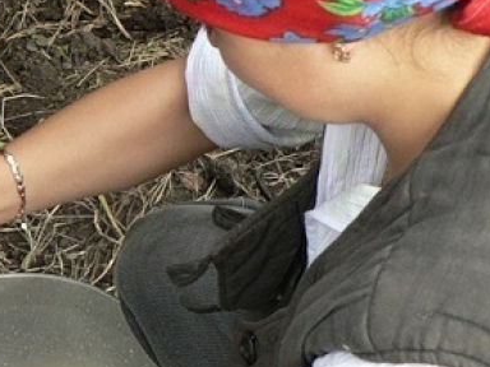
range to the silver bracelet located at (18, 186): 67.8 in
